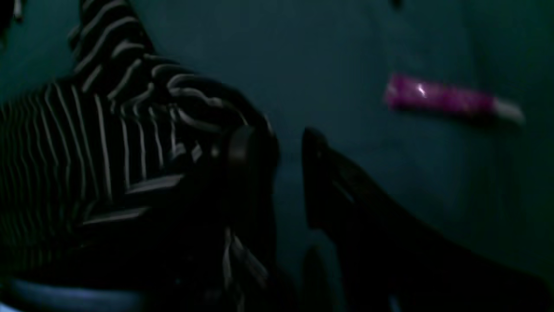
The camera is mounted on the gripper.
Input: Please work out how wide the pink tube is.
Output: Close to 21mm.
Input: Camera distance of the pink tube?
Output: That's 181mm.
